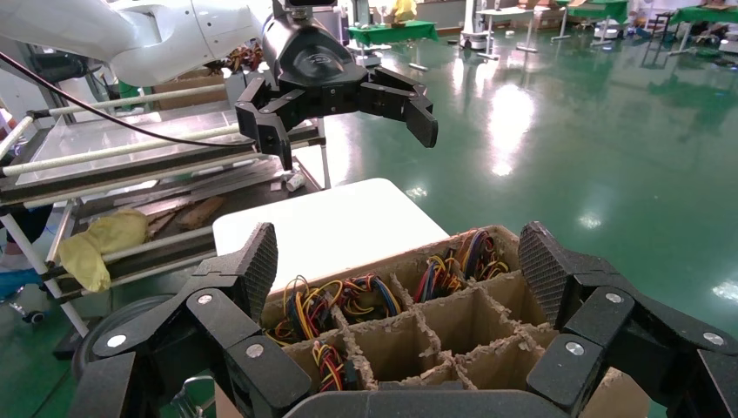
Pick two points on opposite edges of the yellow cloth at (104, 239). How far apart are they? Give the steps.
Physical size ≈ 34.8 cm
Endpoints: (75, 277), (129, 208)
Apparent size = sqrt((129 - 75)^2 + (277 - 208)^2) = 88 px
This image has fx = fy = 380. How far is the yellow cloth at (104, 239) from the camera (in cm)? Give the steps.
Depth = focal length * physical size / apparent size = 380 * 34.8 / 88 = 150.3 cm
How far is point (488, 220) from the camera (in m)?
2.177
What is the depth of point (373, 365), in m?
0.492
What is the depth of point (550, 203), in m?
2.286
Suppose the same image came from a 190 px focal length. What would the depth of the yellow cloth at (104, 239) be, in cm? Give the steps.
Depth = focal length * physical size / apparent size = 190 * 34.8 / 88 = 75.1 cm
